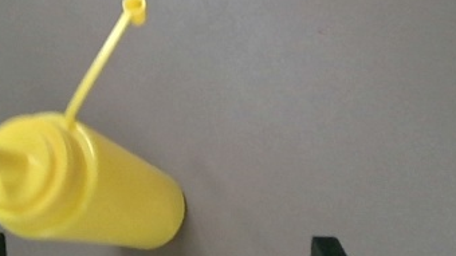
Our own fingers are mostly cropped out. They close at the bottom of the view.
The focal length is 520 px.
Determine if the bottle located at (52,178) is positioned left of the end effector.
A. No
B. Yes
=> B
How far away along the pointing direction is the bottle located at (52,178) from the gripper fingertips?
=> 0.6 in
